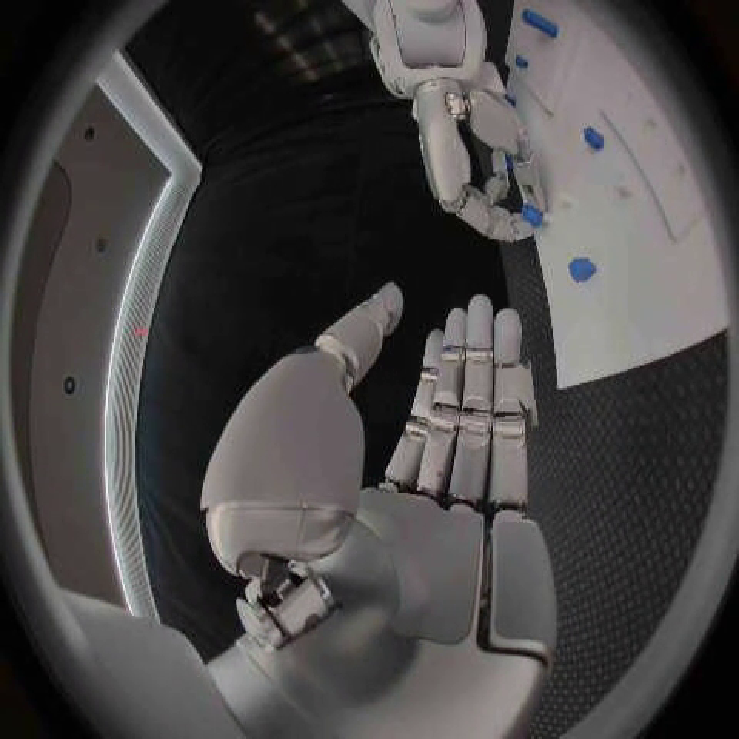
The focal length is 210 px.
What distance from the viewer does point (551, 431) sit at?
192mm

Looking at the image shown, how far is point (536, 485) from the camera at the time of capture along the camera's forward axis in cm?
20.4

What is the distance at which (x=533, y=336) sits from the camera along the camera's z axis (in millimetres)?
245

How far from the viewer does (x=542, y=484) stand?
0.629ft

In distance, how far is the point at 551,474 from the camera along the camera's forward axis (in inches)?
6.99

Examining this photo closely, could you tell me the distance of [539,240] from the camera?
0.719ft

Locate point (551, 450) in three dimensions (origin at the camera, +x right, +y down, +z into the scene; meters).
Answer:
(0.210, 0.075, 0.187)

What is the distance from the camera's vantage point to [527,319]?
26.1cm

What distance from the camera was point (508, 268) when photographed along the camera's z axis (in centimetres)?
30.8

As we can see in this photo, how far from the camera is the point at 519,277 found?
0.907 feet

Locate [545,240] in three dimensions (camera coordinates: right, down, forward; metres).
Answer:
(0.236, -0.142, 0.208)
